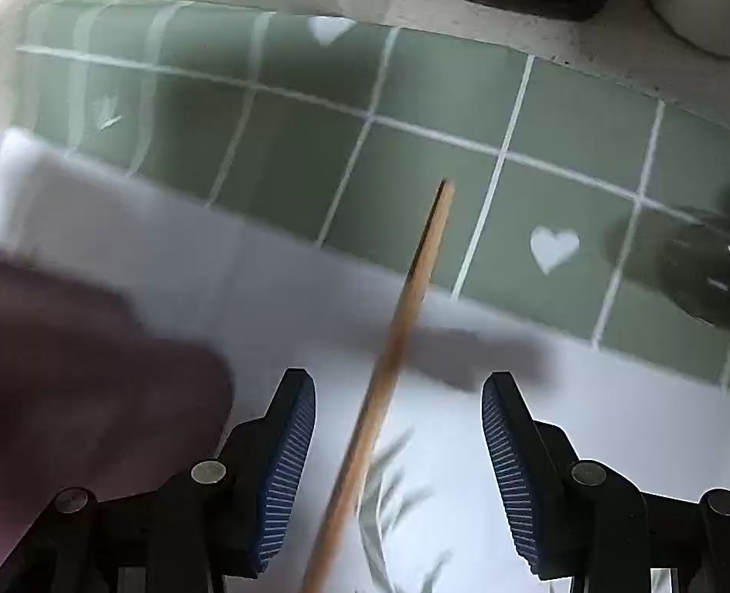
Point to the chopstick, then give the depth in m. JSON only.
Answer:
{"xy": [375, 421], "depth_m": 0.147}

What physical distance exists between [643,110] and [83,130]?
0.23 meters

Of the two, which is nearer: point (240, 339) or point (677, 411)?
point (677, 411)

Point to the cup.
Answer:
[31,375]

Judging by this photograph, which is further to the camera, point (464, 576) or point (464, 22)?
point (464, 22)

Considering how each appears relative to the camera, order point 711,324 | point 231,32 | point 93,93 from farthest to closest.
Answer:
1. point 93,93
2. point 231,32
3. point 711,324

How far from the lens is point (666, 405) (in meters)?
0.12

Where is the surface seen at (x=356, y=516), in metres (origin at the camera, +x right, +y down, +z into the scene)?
(-0.004, 0.073, 0.145)

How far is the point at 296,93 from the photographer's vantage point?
0.517ft

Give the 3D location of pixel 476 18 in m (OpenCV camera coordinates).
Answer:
(0.042, -0.106, 0.157)

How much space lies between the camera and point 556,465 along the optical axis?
80 millimetres

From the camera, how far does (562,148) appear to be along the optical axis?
5.36 inches

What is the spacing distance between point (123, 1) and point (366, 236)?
15.9cm

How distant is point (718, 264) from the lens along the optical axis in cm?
11.6

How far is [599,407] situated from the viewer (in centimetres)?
13.0

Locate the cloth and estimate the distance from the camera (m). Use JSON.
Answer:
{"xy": [665, 429], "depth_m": 0.123}

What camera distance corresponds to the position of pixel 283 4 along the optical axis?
146 millimetres

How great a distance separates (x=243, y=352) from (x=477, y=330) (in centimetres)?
7.8

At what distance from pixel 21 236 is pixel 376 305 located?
18.8 centimetres

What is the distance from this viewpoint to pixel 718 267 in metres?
0.12
